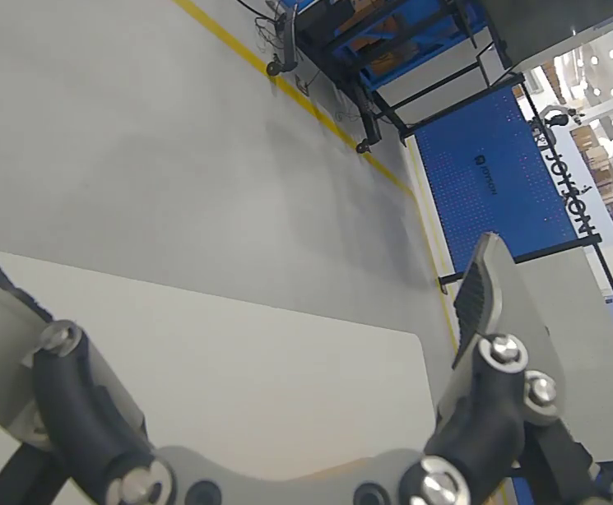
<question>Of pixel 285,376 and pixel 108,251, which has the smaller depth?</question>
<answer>pixel 285,376</answer>
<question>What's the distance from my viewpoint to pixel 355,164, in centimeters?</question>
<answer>264.7 cm</answer>
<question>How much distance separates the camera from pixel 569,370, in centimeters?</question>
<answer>266.7 cm</answer>
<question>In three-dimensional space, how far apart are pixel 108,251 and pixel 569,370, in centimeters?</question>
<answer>291.6 cm</answer>
